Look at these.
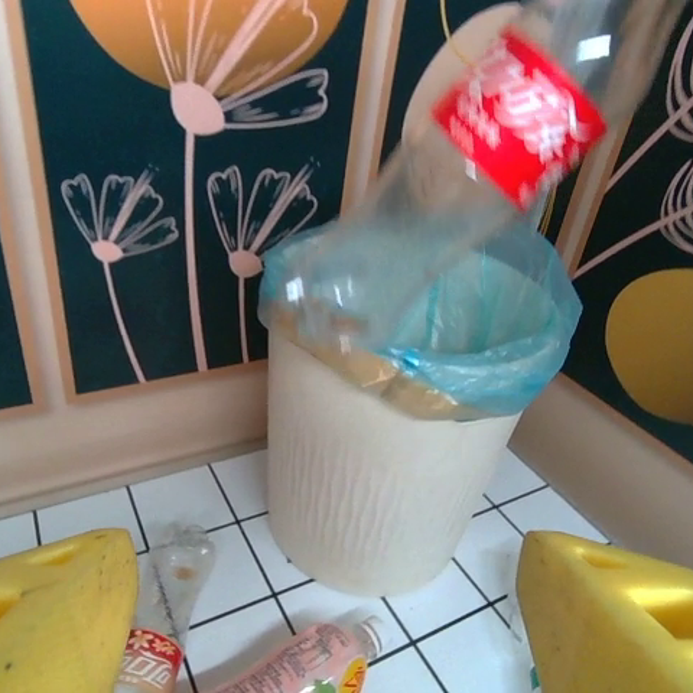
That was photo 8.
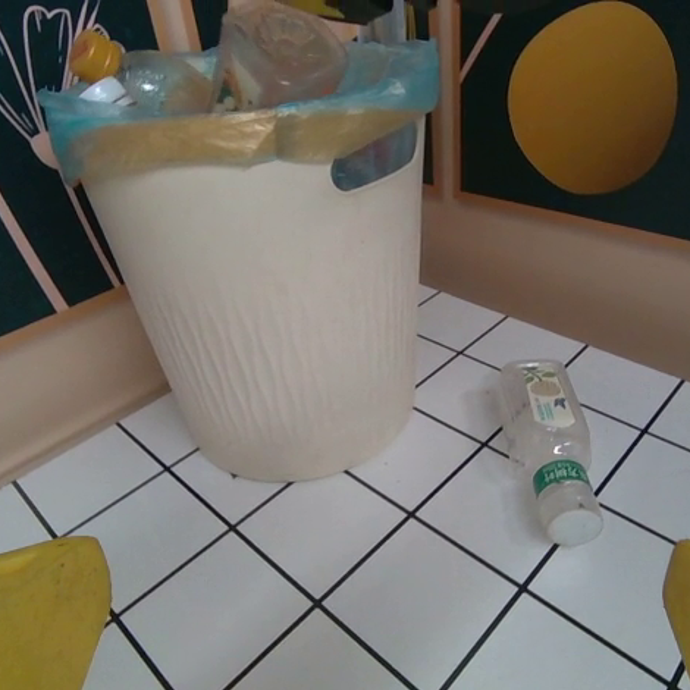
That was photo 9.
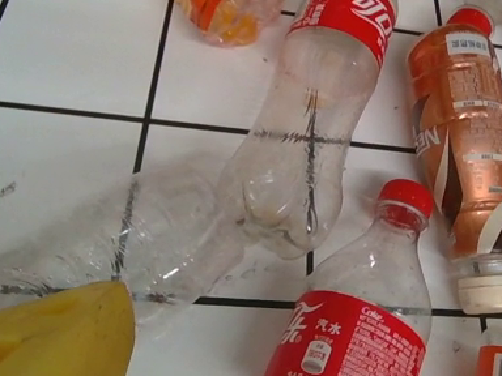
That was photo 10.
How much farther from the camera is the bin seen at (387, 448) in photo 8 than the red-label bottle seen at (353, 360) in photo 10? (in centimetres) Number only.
25.7
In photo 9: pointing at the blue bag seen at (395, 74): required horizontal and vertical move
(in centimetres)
0.8 right, 6.9 up
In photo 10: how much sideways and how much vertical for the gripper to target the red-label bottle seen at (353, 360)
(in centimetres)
1.3 right, 10.7 down
